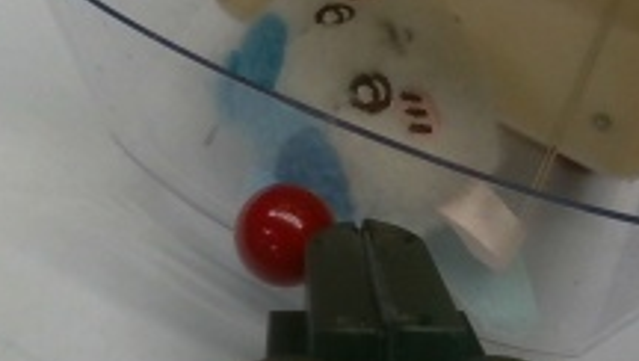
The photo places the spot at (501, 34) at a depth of 0.180 m.
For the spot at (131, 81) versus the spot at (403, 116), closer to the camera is the spot at (403, 116).
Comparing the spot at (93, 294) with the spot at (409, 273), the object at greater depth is the spot at (93, 294).
